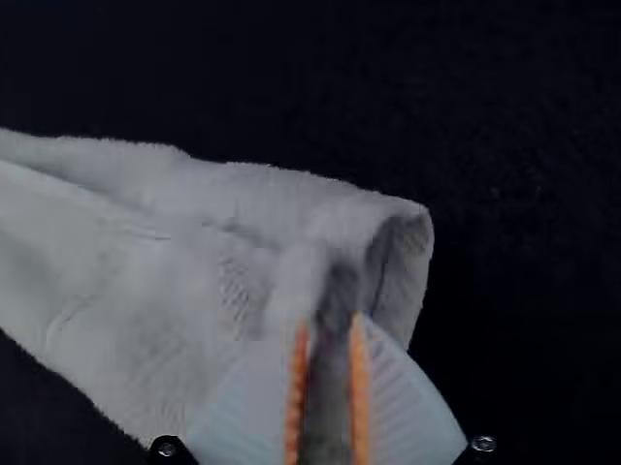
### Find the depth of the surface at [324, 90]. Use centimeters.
It's about 19 cm away.

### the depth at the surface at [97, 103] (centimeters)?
Somewhere near 26 cm.

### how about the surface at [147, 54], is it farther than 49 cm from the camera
nope

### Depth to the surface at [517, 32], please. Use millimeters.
Somewhere near 160 mm.

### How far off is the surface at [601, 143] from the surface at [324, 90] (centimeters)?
Somewhere around 10 cm.

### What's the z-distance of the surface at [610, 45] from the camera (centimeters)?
14 cm.

